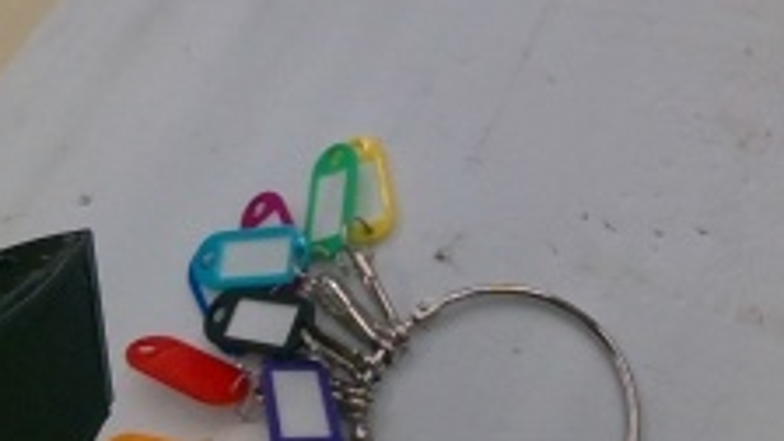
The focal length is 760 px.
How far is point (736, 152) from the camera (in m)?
0.267
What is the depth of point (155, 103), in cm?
33.8
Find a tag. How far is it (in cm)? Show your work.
Position in the image: (162, 358)
Endpoints: (137, 344), (243, 397)
Apparent size = √((243 - 137)² + (397 - 344)²) = 119 px
True size ≈ 4.2 cm
Depth = focal length · true size / apparent size = 760 · 4.2 / 119 = 26.8 cm
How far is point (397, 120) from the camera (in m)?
0.305
